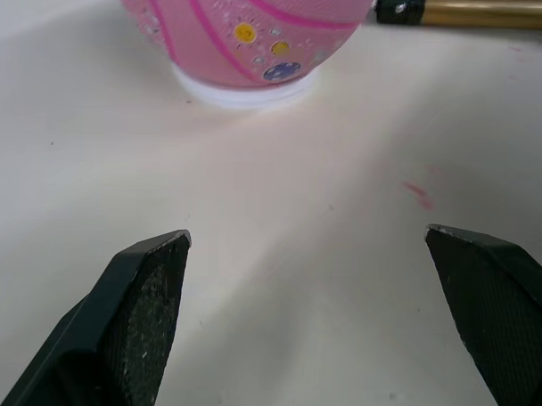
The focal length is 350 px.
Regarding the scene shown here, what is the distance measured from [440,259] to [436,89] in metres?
0.222

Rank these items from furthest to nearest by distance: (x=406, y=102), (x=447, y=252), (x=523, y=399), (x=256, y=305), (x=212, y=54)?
1. (x=406, y=102)
2. (x=212, y=54)
3. (x=256, y=305)
4. (x=447, y=252)
5. (x=523, y=399)

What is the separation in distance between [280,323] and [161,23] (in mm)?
162

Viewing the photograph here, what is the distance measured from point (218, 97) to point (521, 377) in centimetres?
23.5

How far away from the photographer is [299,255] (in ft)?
0.567

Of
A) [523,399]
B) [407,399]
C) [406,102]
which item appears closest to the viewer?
[523,399]

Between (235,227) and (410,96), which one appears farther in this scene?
(410,96)

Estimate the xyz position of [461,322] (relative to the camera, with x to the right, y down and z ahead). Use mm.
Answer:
(46, 29, 84)

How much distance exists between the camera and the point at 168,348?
0.083 metres

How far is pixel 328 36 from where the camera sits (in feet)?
0.654

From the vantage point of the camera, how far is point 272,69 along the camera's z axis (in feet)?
0.707

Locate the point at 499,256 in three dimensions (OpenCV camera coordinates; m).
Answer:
(0.047, 0.011, 0.071)

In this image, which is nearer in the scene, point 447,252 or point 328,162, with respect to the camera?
point 447,252

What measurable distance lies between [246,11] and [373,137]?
112mm

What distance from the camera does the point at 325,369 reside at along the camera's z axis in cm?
13.8

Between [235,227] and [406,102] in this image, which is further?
[406,102]

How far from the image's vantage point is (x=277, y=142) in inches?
8.97

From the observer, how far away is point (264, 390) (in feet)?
0.437

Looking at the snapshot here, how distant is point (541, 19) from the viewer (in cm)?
31.8

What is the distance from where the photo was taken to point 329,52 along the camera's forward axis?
8.75 inches

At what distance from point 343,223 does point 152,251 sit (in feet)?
0.410

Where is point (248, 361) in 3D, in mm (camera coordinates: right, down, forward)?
(-9, 63, 140)

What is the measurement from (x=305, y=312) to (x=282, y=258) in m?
0.029
